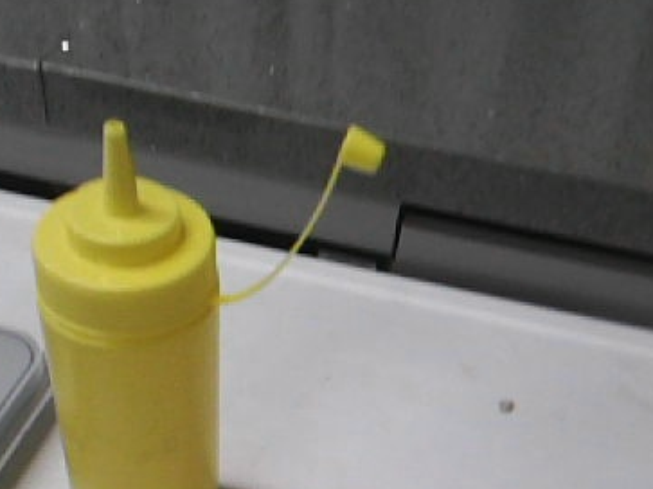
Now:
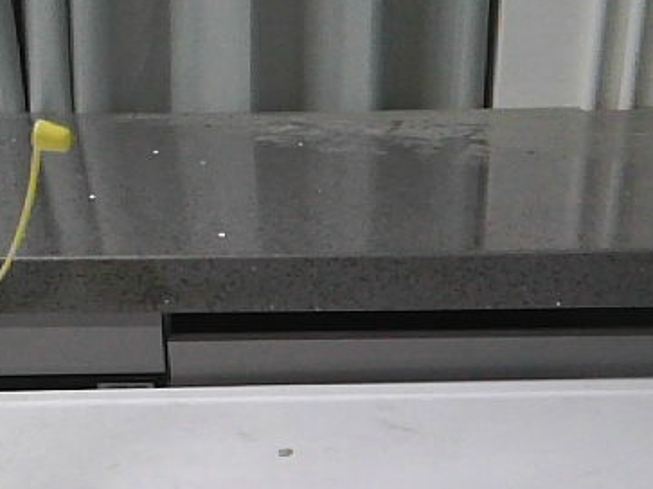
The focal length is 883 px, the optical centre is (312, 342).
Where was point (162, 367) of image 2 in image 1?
[389, 250]
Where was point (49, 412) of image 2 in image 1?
[266, 282]
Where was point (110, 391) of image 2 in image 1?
[330, 265]
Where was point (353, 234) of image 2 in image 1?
[649, 148]
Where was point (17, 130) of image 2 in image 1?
out of view
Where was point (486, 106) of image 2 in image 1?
out of view
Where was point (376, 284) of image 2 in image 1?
out of view
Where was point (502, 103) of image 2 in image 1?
out of view
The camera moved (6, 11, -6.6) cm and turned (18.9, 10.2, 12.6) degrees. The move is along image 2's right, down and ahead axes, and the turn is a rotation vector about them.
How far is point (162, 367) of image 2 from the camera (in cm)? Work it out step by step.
In image 1: (389, 250)
Lens distortion: small
With the camera's turn undone = (389, 250) rotated by (-18.9, -10.2, -12.6) degrees = (242, 546)
Parallax in y = 546 - 367 = 179 px
Pixels from centre = 546 - 342 = 204 px
Depth = (focal length · move down - pixels from centre · move ahead) / parallax = (883 · 11 - 204 · (-6.6)) / 179 = (9713 - (-1346.4)) / 179 = 11059.4 / 179 = 61.8 cm
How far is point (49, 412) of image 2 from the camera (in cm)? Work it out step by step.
In image 1: (266, 282)
Lens distortion: small
With the camera's turn undone = (266, 282) rotated by (-18.9, -10.2, -12.6) degrees = (121, 610)
Parallax in y = 610 - 412 = 198 px
Pixels from centre = 610 - 342 = 268 px
Depth = (focal length · move down - pixels from centre · move ahead) / parallax = (883 · 11 - 268 · (-6.6)) / 198 = (9713 - (-1768.8)) / 198 = 11481.8 / 198 = 58.0 cm
